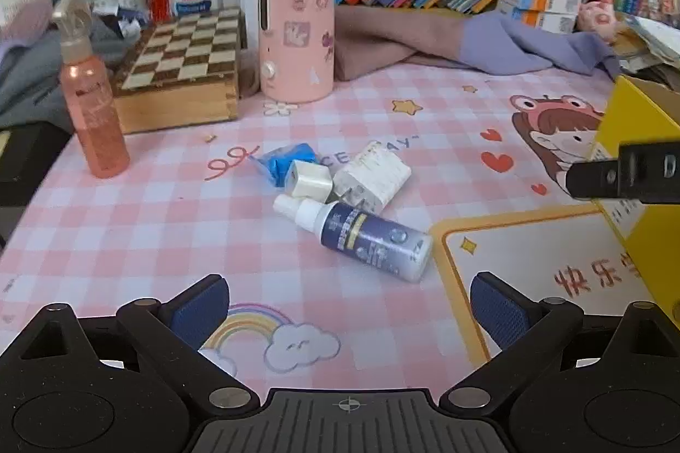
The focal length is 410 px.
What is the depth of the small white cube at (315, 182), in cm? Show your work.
Real size ≈ 3.7 cm
Endpoints: (286, 177), (332, 185)
Apparent size = √((332 - 286)² + (185 - 177)²) = 47 px
Depth = focal length × real size / apparent size = 410 × 3.7 / 47 = 32.3 cm
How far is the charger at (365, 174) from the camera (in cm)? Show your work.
Real size ≈ 4.4 cm
Endpoints: (348, 161), (393, 197)
Apparent size = √((393 - 348)² + (197 - 161)²) = 58 px
Depth = focal length × real size / apparent size = 410 × 4.4 / 58 = 31.1 cm
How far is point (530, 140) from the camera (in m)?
0.43
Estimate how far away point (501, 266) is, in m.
0.29
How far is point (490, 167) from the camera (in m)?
0.38
